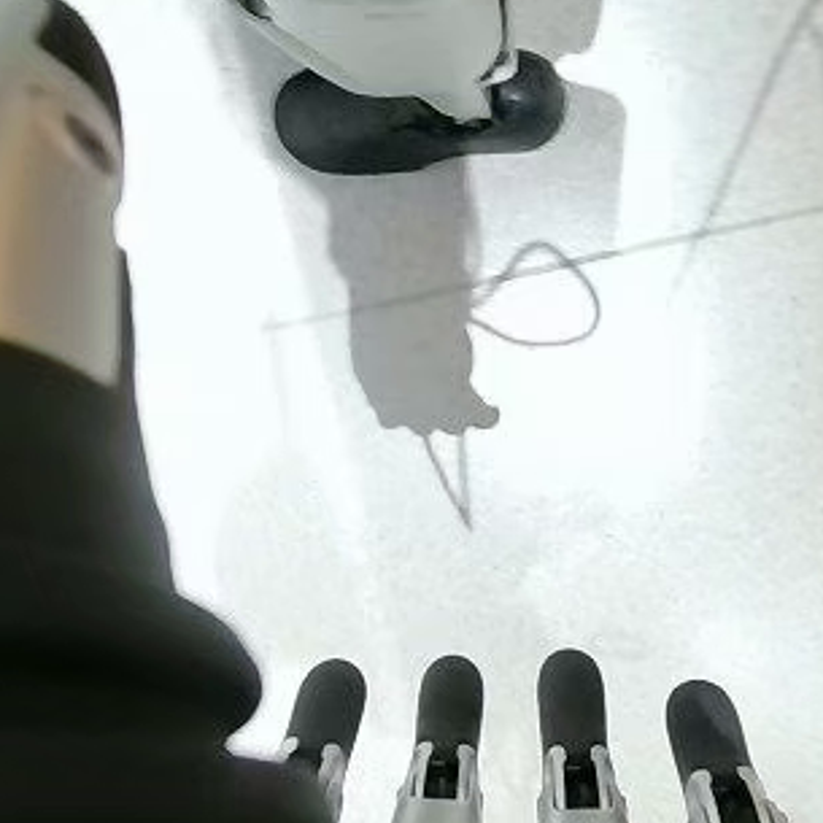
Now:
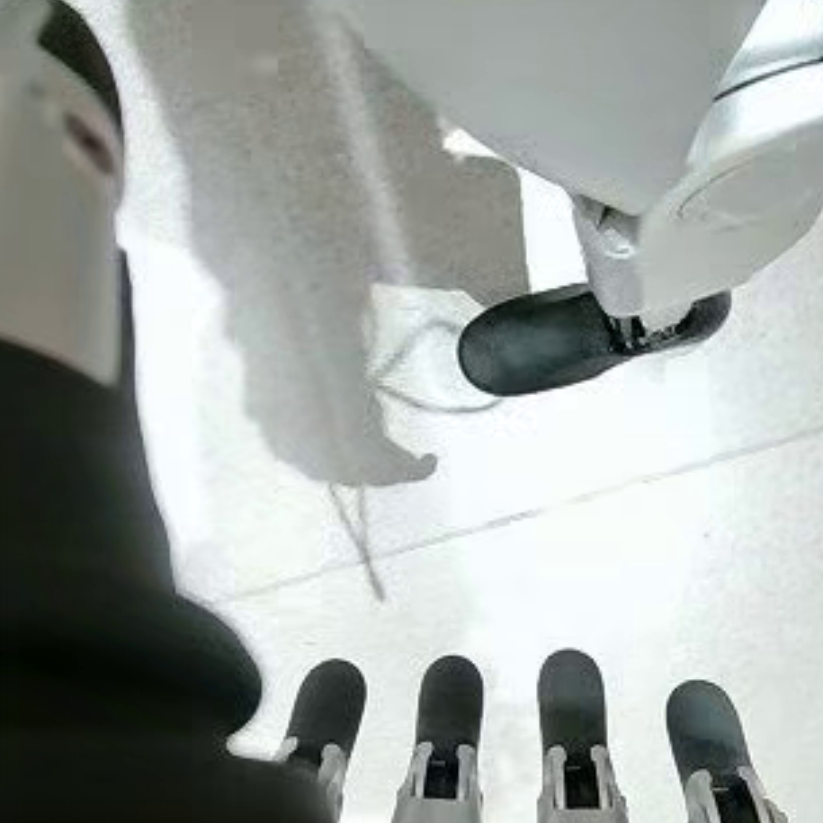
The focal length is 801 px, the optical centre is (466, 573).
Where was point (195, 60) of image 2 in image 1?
out of view
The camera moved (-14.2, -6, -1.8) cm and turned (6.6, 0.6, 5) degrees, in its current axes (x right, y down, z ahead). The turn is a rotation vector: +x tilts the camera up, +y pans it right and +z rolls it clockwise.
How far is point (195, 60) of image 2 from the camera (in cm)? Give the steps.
In image 1: out of view, so can't triangulate
Depth ≈ 46.8 cm
